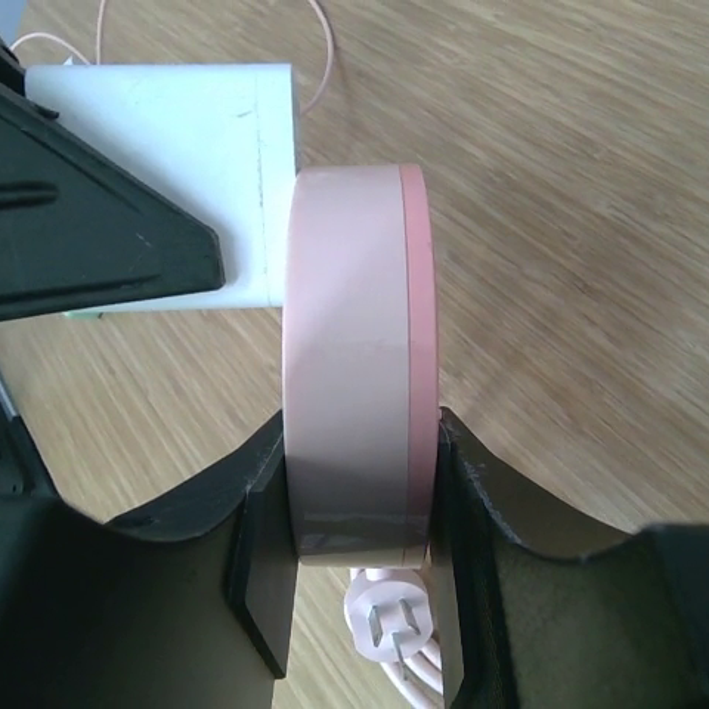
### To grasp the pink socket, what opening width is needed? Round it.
3 cm

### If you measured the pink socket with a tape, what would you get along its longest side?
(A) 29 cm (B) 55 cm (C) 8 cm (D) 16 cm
(C)

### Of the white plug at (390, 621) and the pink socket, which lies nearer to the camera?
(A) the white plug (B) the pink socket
(B)

